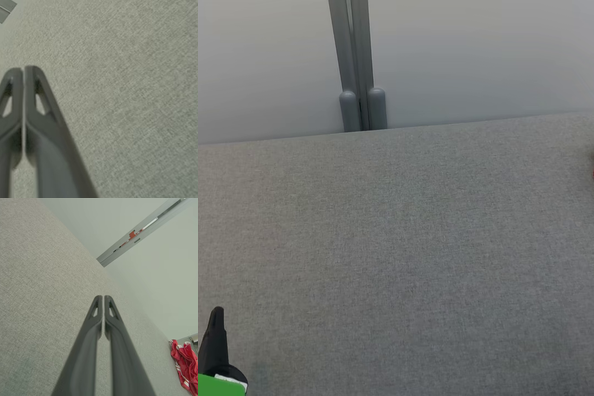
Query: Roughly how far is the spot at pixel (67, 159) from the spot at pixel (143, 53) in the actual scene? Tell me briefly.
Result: Roughly 6.4 inches in a straight line.
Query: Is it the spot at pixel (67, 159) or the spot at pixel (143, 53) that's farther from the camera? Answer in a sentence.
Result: The spot at pixel (143, 53) is more distant.
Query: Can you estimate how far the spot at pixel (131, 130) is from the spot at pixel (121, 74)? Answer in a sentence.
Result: The distance is about 1.6 inches.
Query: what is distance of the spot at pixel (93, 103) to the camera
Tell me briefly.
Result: Depth: 9.4 inches.
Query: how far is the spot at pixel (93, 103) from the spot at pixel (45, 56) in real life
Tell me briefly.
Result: 3.7 inches or so.
